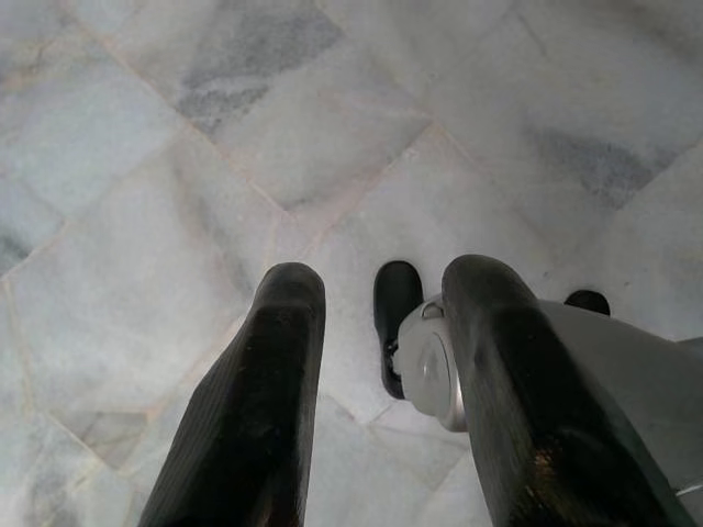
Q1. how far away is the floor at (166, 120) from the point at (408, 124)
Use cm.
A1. About 34.9 cm apart.

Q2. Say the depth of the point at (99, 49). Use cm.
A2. 64.3 cm or so.

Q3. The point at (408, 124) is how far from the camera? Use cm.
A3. Estimated at 63.8 cm.

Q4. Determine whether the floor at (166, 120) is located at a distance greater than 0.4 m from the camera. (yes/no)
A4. Yes.

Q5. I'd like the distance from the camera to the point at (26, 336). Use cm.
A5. Somewhere near 65.5 cm.

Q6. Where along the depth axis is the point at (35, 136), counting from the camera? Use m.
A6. Maybe 0.649 m.

